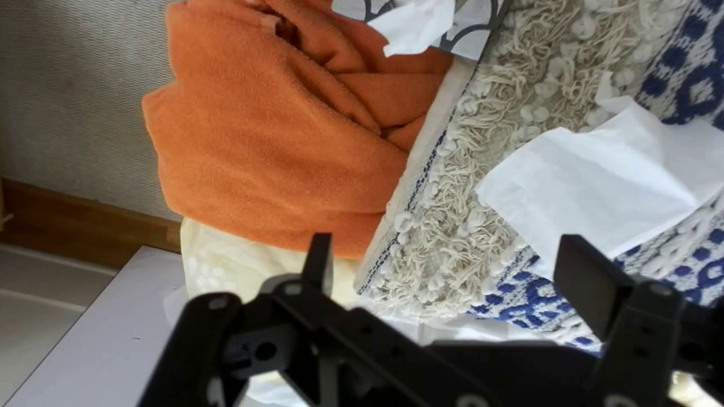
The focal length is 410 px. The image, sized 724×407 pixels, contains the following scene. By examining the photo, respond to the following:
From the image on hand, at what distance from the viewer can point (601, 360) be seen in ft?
0.257

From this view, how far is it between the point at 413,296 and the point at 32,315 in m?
1.189

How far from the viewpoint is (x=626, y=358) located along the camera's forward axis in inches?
3.21

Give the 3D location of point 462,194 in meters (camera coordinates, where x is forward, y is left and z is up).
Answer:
(0.348, -0.082, 0.009)

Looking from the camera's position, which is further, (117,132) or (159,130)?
(117,132)

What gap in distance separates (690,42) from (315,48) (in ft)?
0.970

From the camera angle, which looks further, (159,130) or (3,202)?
(3,202)

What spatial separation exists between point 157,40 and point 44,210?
0.671 meters

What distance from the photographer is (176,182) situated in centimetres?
43.2

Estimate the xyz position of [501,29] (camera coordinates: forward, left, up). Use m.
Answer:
(0.310, -0.102, 0.132)

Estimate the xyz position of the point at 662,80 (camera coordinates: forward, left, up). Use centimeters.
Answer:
(31.4, -22.5, 9.4)

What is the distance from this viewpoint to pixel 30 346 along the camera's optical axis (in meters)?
1.030

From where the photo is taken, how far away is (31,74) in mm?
1104

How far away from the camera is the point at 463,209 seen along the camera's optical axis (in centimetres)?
35.6

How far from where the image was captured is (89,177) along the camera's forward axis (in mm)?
1239

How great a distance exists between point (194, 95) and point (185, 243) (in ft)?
0.789

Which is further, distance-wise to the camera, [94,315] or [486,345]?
[94,315]

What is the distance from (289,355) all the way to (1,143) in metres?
1.499

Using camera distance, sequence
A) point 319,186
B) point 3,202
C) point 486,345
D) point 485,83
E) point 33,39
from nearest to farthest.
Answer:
point 486,345
point 485,83
point 319,186
point 33,39
point 3,202

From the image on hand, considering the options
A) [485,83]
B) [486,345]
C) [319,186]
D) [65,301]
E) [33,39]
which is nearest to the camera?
[486,345]

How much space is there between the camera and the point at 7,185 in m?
1.248

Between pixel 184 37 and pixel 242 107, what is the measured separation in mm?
97

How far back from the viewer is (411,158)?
379 millimetres
